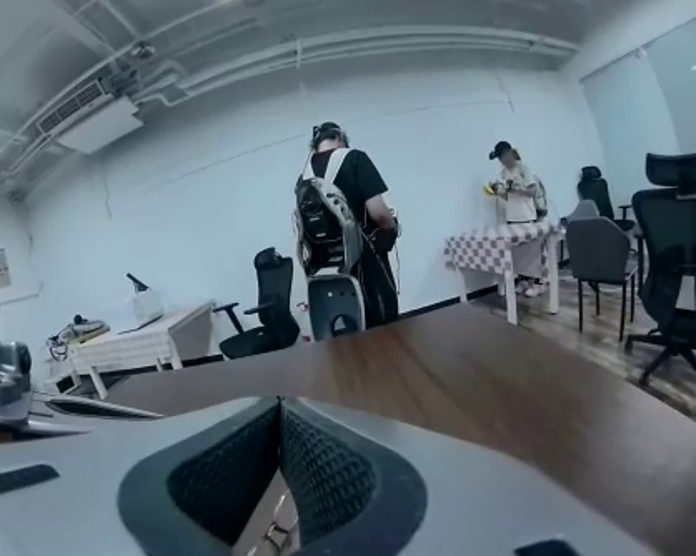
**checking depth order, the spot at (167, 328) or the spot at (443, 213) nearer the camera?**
the spot at (167, 328)

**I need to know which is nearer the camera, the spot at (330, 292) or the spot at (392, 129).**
the spot at (330, 292)

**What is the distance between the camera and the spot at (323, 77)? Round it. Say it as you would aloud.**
seven feet

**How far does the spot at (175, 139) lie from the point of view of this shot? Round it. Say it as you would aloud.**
seven feet

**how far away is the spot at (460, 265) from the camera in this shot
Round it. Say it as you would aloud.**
eight feet

